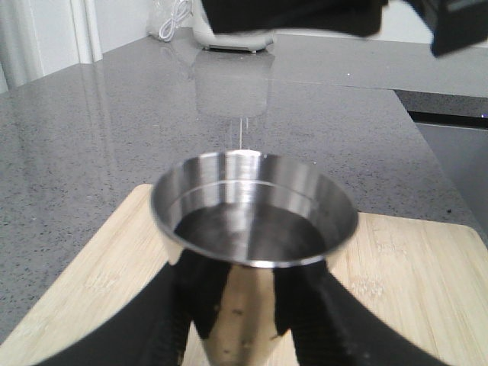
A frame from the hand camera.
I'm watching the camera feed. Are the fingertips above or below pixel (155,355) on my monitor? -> above
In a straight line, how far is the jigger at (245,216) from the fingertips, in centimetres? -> 2 cm
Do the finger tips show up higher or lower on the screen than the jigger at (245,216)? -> lower
